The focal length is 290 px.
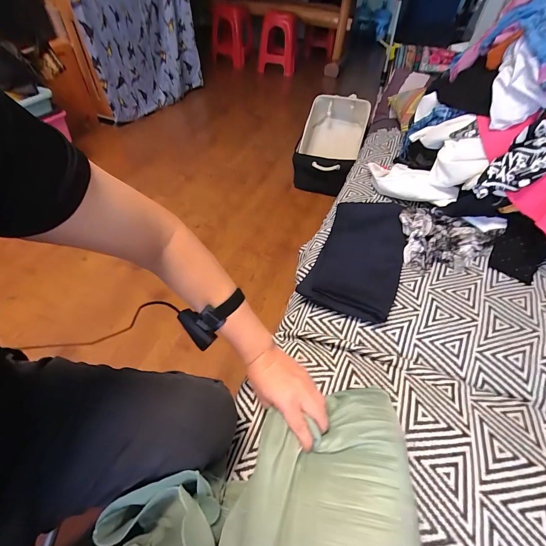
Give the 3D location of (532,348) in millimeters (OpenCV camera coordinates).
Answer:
(495, 144, 556)

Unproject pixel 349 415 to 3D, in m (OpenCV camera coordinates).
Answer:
(0.116, 0.216, 0.442)

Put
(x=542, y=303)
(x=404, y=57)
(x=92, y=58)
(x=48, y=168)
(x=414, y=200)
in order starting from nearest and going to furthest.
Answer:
(x=48, y=168), (x=542, y=303), (x=414, y=200), (x=404, y=57), (x=92, y=58)

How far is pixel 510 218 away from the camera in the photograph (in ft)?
2.384

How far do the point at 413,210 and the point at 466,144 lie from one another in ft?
0.751

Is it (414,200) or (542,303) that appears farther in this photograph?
(414,200)

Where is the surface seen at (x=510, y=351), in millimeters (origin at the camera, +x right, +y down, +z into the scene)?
(453, 149, 557)

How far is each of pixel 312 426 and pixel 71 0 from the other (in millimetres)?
2553

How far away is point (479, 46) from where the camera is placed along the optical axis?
2.344ft

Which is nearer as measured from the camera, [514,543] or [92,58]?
[514,543]

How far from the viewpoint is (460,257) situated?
702mm

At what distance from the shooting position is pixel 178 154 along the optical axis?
222.7cm

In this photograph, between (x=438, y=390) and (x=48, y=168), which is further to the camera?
(x=438, y=390)

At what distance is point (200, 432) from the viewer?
15.19 inches

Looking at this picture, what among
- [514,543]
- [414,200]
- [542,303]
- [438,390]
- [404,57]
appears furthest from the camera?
[404,57]

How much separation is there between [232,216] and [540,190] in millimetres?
1270

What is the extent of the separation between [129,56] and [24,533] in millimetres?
2712

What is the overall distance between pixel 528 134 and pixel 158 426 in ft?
2.933

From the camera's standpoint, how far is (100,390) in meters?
0.399

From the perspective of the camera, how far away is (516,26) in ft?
1.907

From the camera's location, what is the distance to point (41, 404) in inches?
14.51

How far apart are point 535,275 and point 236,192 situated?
4.397 ft

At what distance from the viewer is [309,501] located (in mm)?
364
